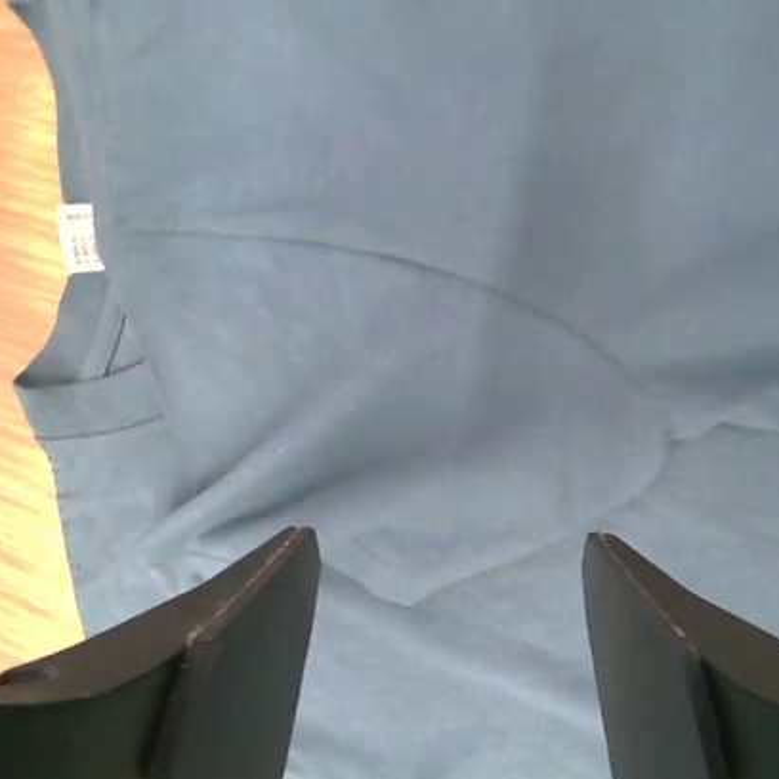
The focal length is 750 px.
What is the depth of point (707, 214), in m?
0.216
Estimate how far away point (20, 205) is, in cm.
30.7
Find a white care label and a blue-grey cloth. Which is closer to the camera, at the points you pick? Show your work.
White care label: pixel (77, 218), depth ≈ 29.3 cm
Blue-grey cloth: pixel (480, 283), depth ≈ 24.6 cm
Compare the depths: 24.6 < 29.3
Closer: blue-grey cloth
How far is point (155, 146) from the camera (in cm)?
27.6
